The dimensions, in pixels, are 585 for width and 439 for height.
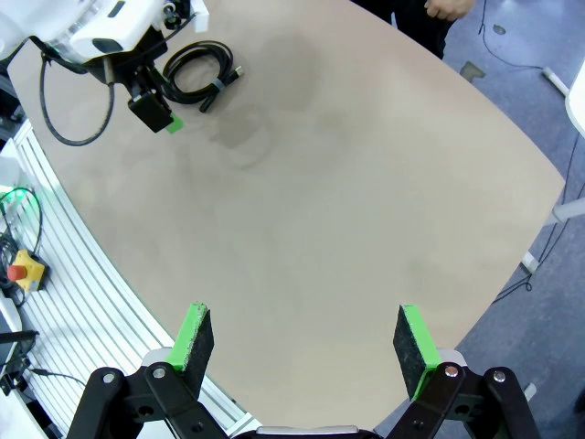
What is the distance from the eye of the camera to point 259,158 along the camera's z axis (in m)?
0.467

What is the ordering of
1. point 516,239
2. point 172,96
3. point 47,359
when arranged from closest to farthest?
point 516,239
point 172,96
point 47,359

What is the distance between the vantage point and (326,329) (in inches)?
16.73

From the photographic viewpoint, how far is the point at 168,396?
0.259 ft

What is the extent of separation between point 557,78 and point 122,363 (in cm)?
221.9

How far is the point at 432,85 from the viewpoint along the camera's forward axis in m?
0.456

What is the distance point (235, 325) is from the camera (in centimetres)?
43.9

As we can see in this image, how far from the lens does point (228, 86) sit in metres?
0.491

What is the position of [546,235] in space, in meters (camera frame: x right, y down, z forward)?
(1.162, 0.038, 1.216)

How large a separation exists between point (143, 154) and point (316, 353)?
40.2 centimetres

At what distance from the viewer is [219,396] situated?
22.51 inches

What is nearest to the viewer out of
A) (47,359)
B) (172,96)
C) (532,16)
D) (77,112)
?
(172,96)

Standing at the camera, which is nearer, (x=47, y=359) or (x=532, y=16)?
(x=47, y=359)

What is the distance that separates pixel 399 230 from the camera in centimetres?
43.2

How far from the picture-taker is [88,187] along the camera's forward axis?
1.628ft

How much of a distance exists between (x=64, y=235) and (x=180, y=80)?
1.535 ft

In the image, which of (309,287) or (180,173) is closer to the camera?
(309,287)

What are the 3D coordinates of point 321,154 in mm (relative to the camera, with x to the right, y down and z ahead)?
(38, -103, 458)

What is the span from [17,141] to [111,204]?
634mm

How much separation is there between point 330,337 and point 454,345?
175 mm

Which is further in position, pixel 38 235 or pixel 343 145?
pixel 38 235

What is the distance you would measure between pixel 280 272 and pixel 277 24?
1.363 ft

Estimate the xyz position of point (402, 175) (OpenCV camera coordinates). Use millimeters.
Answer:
(151, -73, 442)
